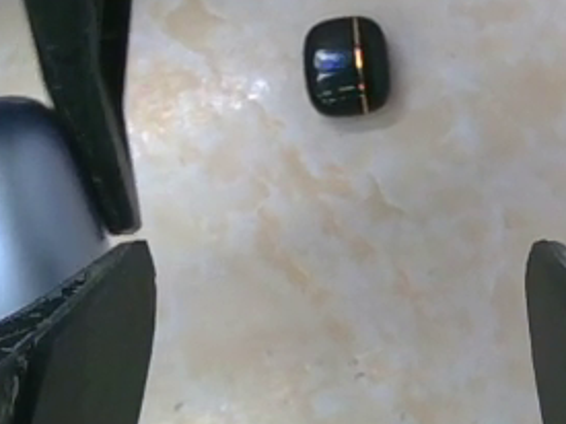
distance between the surface at (492,120) and the surface at (379,334) (cm): 12
the surface at (466,159) z distance from camera (cm): 45
depth at the surface at (350,285) (cm): 45
camera range to the surface at (517,143) (cm): 45
the surface at (404,151) depth value (cm): 46
the surface at (503,19) distance from lens (cm): 46
